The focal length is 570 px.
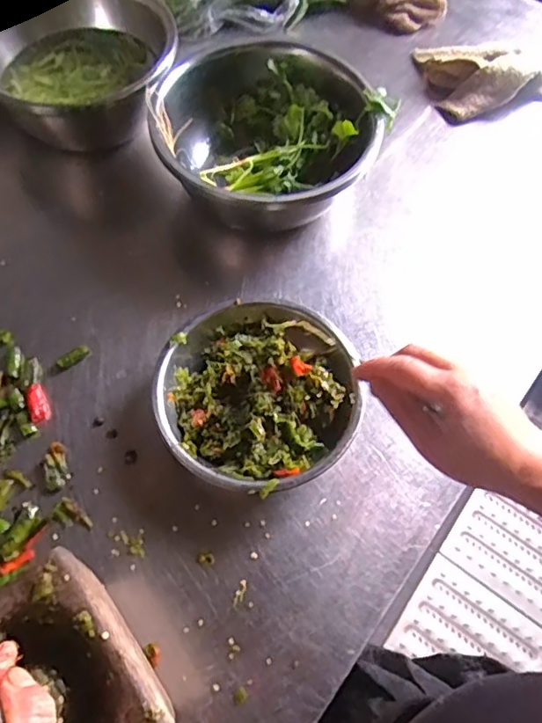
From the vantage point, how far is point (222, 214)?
644mm

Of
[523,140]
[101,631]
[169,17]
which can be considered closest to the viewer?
[101,631]

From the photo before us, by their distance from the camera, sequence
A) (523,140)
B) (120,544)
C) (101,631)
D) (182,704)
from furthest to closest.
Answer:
(523,140)
(120,544)
(182,704)
(101,631)

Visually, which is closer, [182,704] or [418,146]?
[182,704]

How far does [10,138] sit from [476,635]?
1.268 meters

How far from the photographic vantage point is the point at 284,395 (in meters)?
0.518

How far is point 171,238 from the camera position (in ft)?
2.304

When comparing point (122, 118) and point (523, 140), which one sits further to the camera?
point (523, 140)

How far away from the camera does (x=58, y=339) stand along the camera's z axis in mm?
581

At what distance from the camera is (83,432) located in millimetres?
534

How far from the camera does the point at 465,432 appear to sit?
353mm

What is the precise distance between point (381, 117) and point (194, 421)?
37.9 centimetres

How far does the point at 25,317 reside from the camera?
592mm

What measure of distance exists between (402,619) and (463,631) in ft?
0.433

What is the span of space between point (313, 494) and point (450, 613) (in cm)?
89.8

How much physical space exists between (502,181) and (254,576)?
649mm

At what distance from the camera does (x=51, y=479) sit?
509 millimetres

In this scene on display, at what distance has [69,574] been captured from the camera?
351 mm

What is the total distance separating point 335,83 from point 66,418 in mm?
474

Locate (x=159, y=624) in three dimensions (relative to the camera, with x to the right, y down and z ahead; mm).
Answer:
(-92, 217, 467)

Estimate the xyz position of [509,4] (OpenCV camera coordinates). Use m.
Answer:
(0.361, -0.538, 0.854)

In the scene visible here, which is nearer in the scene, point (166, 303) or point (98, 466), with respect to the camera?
point (98, 466)
